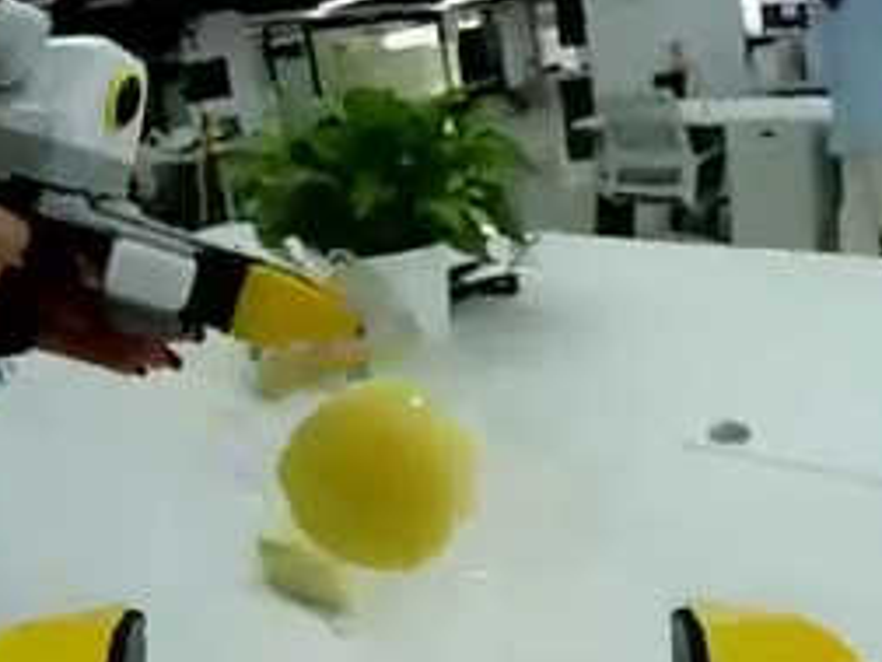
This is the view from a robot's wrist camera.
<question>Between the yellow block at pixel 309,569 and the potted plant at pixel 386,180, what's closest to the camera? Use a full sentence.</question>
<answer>Comparing the yellow block at pixel 309,569 with the potted plant at pixel 386,180, the nearer to the camera is the yellow block.</answer>
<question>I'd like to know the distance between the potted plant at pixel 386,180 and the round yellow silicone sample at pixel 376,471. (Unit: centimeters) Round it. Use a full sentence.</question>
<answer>In the real scene, the potted plant at pixel 386,180 and the round yellow silicone sample at pixel 376,471 are separated by 57 cm, point to point.</answer>
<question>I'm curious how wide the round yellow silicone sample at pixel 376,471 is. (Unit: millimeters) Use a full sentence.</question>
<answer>The real width of the round yellow silicone sample at pixel 376,471 is roughly 75 mm.</answer>
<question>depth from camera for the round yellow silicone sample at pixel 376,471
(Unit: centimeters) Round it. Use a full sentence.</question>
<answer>From the lens, the round yellow silicone sample at pixel 376,471 is about 28 cm away.</answer>
